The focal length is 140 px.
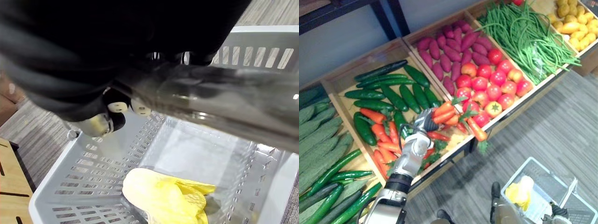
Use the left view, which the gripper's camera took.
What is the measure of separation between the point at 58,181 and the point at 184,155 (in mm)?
258

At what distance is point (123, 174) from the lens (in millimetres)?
324

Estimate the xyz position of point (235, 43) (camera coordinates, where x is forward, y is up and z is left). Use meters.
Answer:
(0.213, 0.112, -0.136)

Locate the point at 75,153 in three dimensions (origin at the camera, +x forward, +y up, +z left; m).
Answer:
(0.228, -0.058, 0.114)

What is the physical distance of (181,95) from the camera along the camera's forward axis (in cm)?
5.9

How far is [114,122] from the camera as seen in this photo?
102 mm

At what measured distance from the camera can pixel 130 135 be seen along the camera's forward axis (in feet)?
0.965

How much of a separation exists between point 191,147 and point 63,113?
1.046 ft

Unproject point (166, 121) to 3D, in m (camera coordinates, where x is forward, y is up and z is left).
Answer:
(0.379, -0.012, -0.057)

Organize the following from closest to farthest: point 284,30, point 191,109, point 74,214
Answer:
1. point 191,109
2. point 284,30
3. point 74,214

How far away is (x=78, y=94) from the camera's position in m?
0.063

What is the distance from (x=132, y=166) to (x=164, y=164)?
0.258 feet

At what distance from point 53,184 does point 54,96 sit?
0.217 m

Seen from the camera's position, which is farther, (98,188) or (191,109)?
(98,188)

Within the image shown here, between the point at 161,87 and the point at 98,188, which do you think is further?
the point at 98,188

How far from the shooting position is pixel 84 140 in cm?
23.0

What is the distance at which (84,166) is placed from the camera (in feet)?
0.815

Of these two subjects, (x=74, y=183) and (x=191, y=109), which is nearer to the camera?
(x=191, y=109)

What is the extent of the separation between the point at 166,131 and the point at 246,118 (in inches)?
12.95

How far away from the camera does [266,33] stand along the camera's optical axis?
18.3 centimetres

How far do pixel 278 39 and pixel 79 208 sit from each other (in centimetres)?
38.3

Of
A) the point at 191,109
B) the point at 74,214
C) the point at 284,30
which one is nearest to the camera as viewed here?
the point at 191,109

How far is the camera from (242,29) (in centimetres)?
19.7
